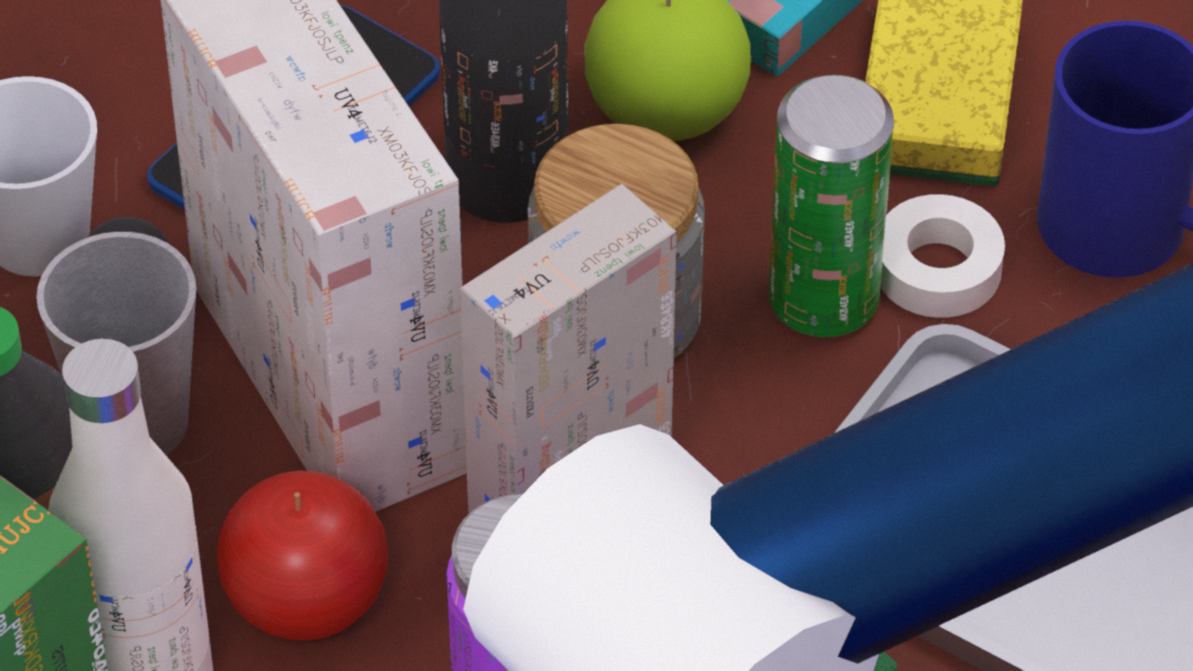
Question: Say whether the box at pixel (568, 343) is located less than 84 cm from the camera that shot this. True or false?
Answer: False.

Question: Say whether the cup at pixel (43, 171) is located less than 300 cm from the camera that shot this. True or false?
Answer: True.

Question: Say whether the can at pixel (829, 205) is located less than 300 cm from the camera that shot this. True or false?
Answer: True.

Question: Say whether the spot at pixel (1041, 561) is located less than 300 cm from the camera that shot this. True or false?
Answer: True.

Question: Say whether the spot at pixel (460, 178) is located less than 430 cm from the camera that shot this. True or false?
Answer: True.

